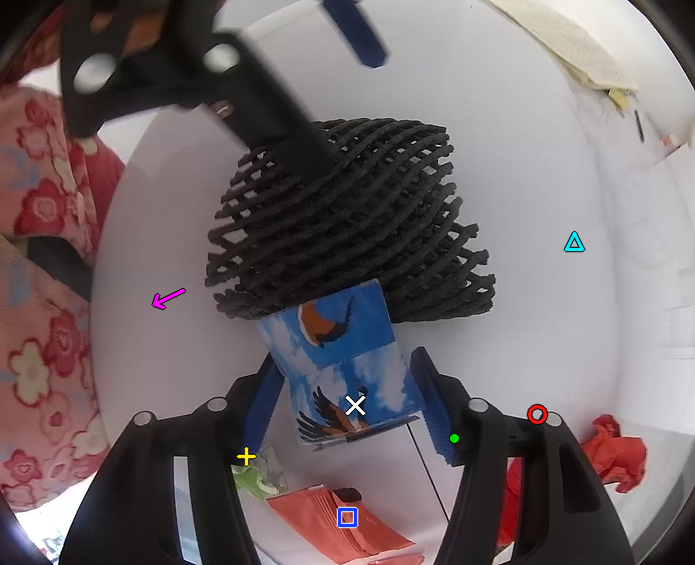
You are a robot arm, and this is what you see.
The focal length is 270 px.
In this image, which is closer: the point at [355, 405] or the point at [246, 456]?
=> The point at [246, 456]
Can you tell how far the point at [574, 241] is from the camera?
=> 0.144 meters
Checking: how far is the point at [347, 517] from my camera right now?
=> 0.102 meters
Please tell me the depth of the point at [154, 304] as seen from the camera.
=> 0.144 meters
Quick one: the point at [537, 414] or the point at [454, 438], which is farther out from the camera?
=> The point at [537, 414]
